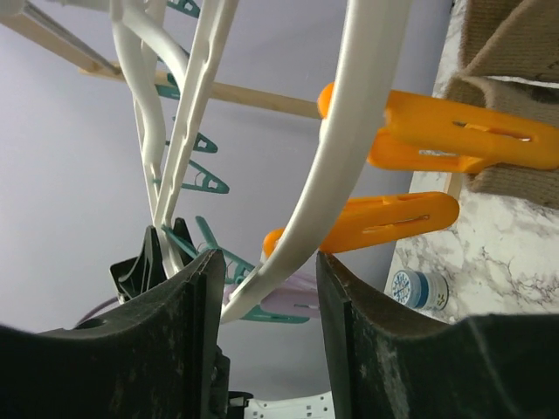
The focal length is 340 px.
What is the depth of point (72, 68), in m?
0.657
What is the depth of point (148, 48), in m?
0.245
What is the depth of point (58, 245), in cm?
72.0
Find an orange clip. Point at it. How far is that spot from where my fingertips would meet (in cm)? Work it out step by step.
Where the fingertips would meet: pixel (268, 257), depth: about 14.9 cm
Orange clip: pixel (369, 222), depth: about 13.8 cm
Ahead = object depth - fingertip depth = 13.8 - 14.9 = -1.1 cm
Right of the fingertips: about 4.1 cm
Down from the fingertips: about -1.5 cm
Total distance = sqrt(ahead^2 + right^2 + down^2) = sqrt((-1.1)^2 + 4.1^2 + (-1.5)^2) = 4.5 cm
